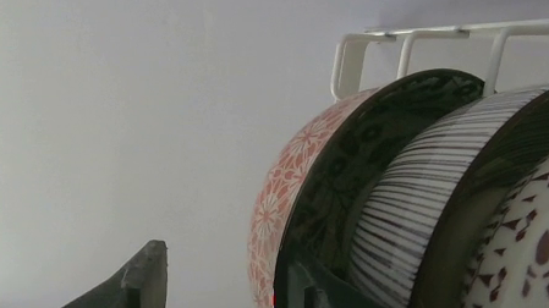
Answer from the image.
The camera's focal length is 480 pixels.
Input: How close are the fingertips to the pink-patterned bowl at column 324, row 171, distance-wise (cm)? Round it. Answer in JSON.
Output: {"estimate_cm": 4}
